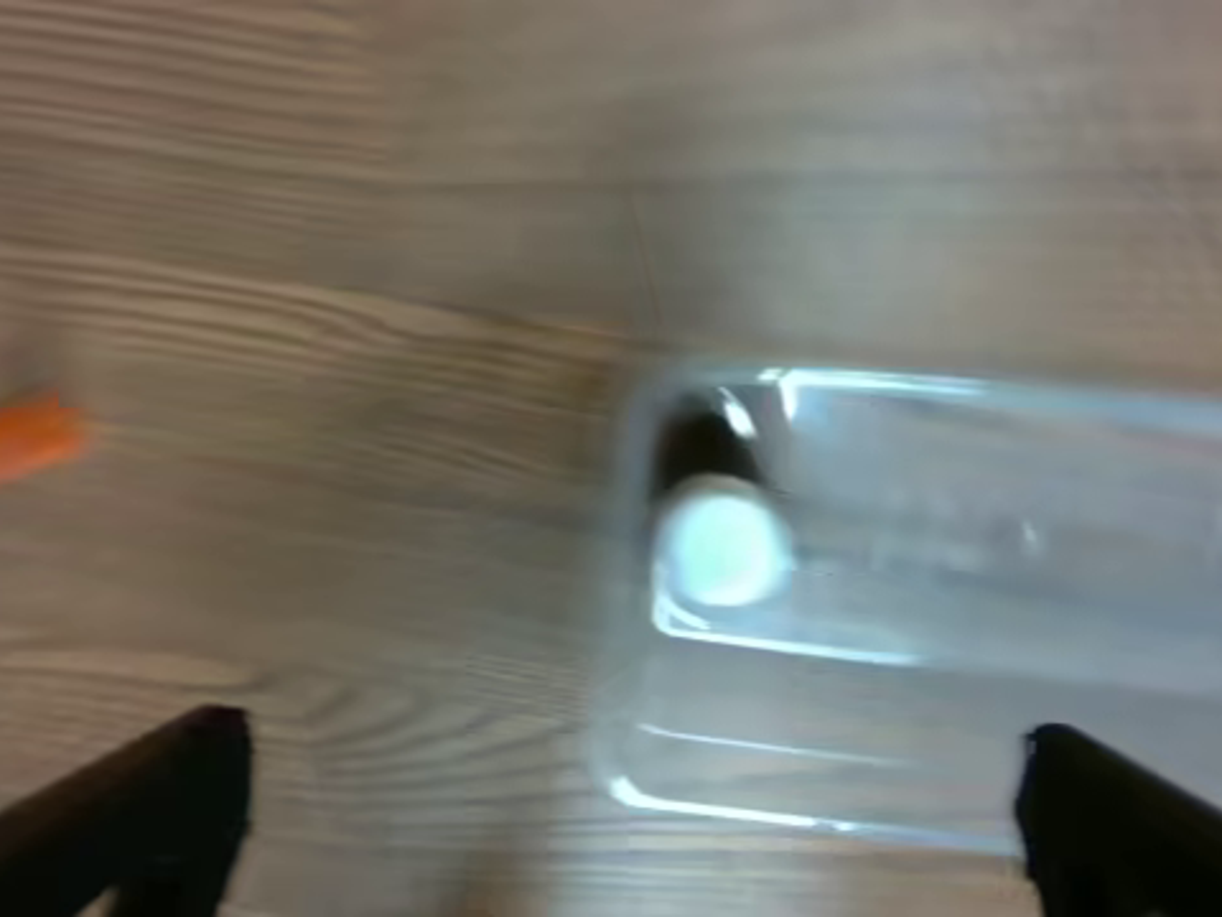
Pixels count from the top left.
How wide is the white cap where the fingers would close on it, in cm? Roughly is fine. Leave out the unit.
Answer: 3
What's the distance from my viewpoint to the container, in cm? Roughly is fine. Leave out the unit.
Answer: 32
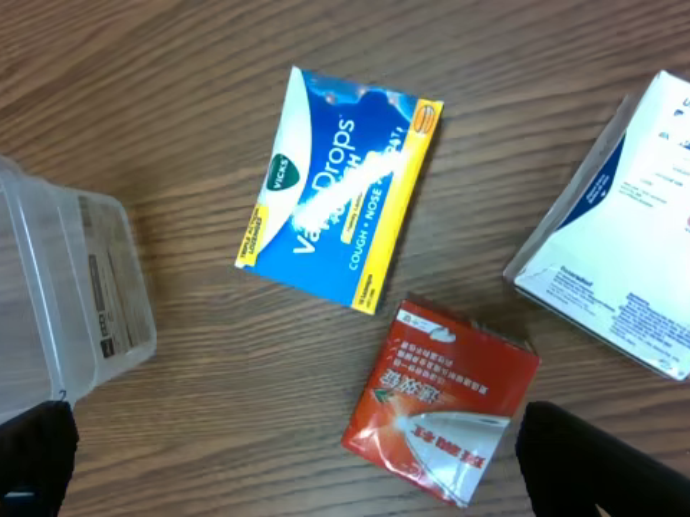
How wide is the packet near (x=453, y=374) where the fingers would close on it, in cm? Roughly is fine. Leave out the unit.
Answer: 7
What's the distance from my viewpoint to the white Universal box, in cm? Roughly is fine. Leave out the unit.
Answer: 20
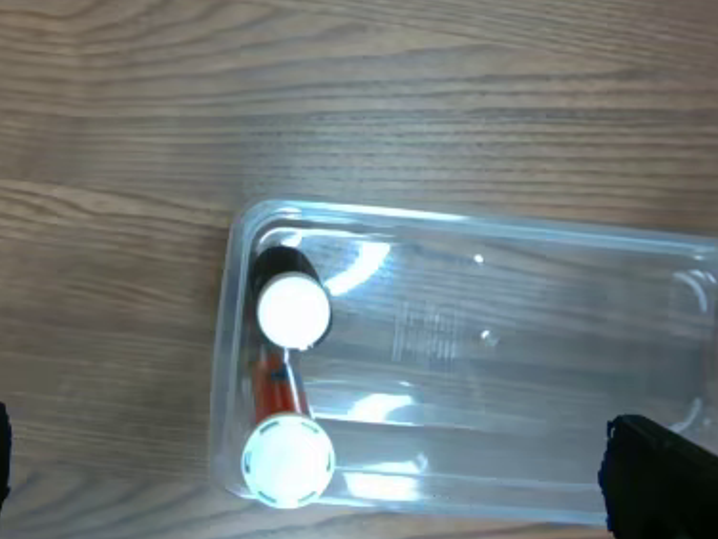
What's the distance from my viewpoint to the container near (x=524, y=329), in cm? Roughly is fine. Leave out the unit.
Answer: 38
